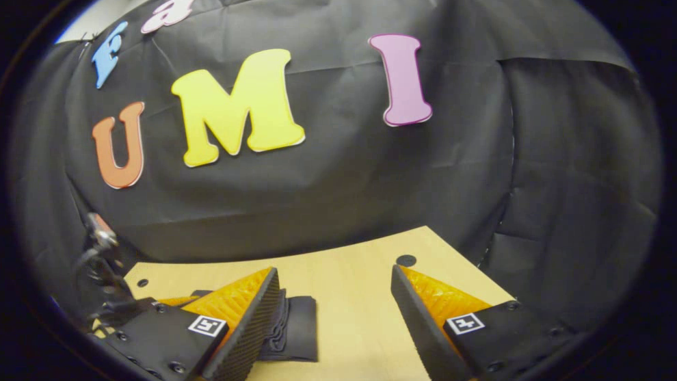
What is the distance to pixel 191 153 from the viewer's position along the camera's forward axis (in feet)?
1.650

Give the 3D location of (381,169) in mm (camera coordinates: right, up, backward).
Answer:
(119, 66, -598)

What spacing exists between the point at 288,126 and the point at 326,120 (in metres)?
0.098

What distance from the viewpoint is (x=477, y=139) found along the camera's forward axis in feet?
2.108

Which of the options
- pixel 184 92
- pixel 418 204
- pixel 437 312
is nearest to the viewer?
pixel 437 312

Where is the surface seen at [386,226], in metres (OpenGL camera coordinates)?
(0.152, -0.133, -0.682)

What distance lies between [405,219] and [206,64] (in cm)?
82.4

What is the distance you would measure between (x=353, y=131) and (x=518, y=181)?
0.724 m

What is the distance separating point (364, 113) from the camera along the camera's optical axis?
53.5 cm

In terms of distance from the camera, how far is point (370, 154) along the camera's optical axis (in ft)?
1.873

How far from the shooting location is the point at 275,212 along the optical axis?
580 millimetres

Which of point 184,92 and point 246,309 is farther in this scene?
point 184,92

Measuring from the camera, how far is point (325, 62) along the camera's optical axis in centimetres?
49.8

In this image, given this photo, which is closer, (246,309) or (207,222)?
(246,309)

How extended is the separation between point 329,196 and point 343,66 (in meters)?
0.411

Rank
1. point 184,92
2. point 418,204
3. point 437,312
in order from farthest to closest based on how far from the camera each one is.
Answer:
point 418,204 > point 184,92 > point 437,312

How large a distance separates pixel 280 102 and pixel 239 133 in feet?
0.455

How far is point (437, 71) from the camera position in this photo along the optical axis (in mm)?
551

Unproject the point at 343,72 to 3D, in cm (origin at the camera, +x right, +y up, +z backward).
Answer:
(1.5, 35.8, -50.7)

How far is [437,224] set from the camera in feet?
2.333

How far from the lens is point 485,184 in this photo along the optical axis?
0.685m

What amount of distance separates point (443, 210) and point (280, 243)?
55.4 cm

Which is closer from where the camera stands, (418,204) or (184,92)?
(184,92)
